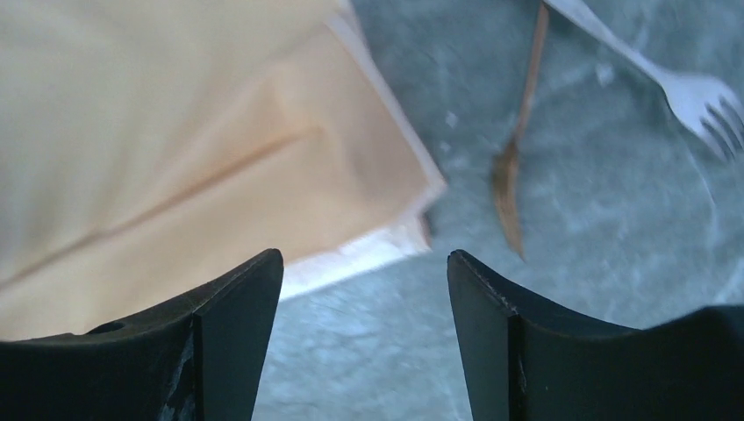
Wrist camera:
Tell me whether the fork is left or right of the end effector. right
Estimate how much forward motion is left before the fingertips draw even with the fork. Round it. about 3 inches
